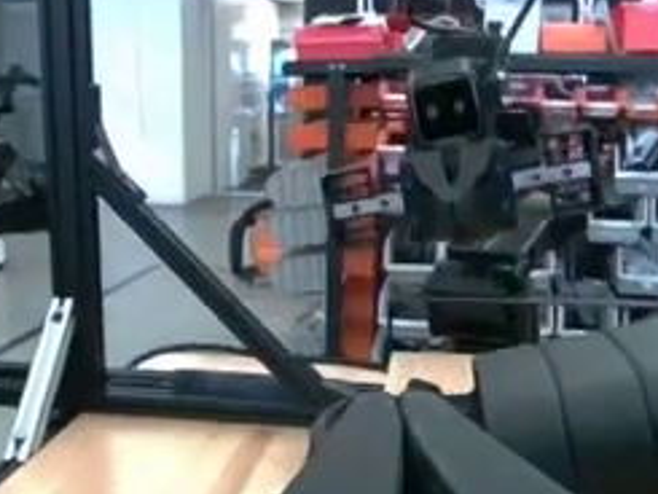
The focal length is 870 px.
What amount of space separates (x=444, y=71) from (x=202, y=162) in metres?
4.20

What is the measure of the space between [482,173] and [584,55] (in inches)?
61.50

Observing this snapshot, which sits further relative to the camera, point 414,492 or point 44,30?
point 44,30

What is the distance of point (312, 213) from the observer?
8.606 ft

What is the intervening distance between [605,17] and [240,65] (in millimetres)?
2901

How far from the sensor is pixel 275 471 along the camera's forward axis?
0.64 metres

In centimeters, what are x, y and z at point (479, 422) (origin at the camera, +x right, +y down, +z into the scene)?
(4.8, 5.6, 27.6)

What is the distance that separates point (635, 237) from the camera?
1965mm

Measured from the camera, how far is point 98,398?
75.1 cm

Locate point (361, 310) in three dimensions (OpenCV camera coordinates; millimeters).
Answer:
(92, 184, 2511)

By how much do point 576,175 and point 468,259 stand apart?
6.72 inches

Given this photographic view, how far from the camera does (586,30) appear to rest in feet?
6.60

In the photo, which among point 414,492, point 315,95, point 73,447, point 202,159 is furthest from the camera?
point 202,159

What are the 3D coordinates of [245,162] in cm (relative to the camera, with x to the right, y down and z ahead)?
(-45.5, -45.8, 473.6)

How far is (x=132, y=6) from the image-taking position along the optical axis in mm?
4632

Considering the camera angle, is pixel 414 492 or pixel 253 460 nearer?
pixel 414 492

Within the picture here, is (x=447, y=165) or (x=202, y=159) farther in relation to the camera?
(x=202, y=159)

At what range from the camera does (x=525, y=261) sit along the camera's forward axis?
0.71 m

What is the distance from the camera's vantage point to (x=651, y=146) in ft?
6.55

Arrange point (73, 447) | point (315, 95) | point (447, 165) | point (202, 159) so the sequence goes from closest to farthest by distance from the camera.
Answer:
point (447, 165)
point (73, 447)
point (315, 95)
point (202, 159)

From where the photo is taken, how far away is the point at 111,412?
75.1 cm

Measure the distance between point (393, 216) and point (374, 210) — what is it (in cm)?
1.4

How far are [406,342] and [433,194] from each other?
0.721 feet
